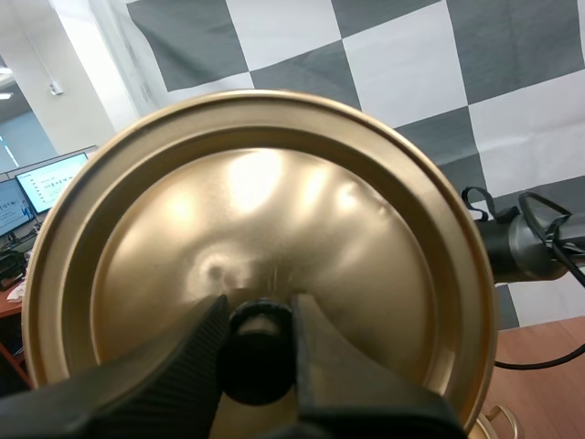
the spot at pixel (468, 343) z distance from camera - 134 mm
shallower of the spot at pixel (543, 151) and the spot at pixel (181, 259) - the spot at pixel (181, 259)
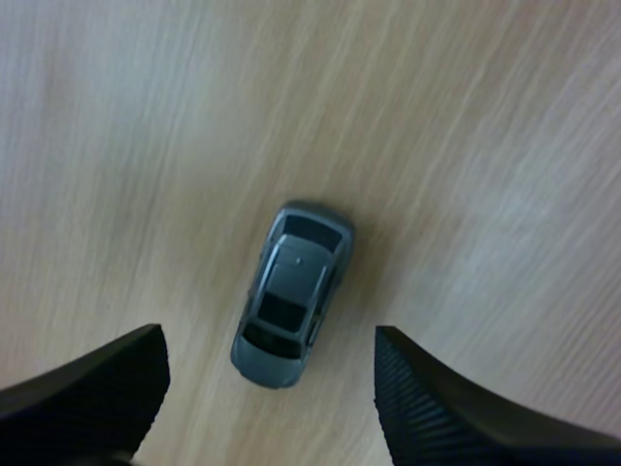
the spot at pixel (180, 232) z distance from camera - 134 mm
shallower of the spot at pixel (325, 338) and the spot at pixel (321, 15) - the spot at pixel (321, 15)
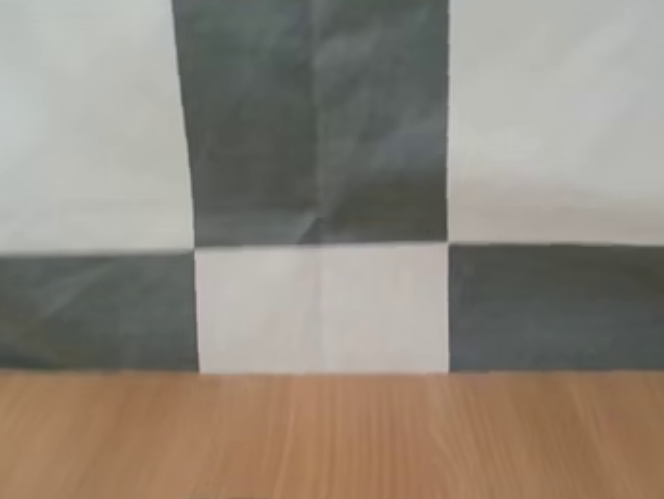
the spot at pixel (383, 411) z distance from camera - 422 mm
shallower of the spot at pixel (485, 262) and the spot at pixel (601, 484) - the spot at pixel (601, 484)
